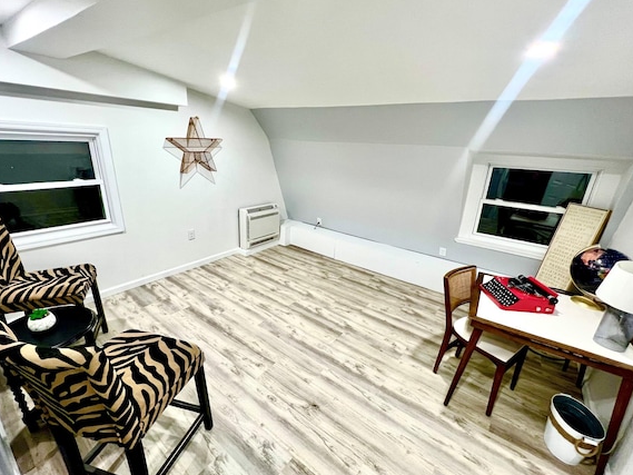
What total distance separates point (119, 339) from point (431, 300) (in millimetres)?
2883

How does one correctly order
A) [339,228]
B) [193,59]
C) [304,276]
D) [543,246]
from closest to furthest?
[193,59], [543,246], [304,276], [339,228]

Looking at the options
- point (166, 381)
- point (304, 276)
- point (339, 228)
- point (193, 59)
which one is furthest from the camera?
point (339, 228)

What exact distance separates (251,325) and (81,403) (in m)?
1.60

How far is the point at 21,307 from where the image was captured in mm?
1892

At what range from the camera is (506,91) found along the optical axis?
1795mm

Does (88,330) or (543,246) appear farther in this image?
(543,246)

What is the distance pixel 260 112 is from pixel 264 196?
4.01 feet

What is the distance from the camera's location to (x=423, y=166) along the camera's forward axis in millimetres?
2890

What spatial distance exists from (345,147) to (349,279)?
5.38ft

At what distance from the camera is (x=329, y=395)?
6.19ft

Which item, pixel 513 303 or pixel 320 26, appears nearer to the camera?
pixel 320 26

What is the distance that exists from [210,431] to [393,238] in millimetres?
2965

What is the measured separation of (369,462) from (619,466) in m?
1.22

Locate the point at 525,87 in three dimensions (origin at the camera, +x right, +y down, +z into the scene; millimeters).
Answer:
(1258, -901, 1694)

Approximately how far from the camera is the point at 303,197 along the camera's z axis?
445 centimetres

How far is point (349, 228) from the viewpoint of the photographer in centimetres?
422

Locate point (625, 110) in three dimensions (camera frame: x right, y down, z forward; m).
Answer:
(1.95, -0.80, 1.77)

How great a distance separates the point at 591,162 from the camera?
224 cm

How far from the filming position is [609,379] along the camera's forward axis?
1.69m

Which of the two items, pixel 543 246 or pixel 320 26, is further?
pixel 543 246

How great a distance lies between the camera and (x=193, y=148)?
327 cm

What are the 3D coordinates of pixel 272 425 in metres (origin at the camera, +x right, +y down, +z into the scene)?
(-0.27, 1.14, 1.66)
